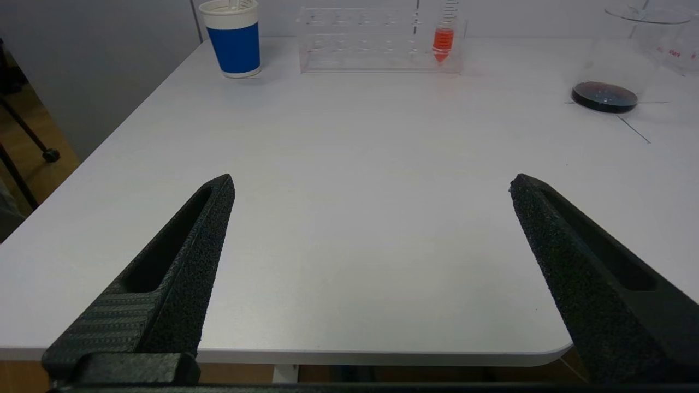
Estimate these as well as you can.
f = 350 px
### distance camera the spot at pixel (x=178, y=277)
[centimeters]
8.0 cm.

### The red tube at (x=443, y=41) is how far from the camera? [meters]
That's 0.503 m.

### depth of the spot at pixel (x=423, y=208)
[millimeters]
303 mm, roughly.

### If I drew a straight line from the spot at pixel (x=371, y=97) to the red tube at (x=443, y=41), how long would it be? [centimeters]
Just about 14.5 cm.

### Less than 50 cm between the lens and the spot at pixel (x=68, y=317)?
yes

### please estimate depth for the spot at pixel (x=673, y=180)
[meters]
It's 0.329 m away.

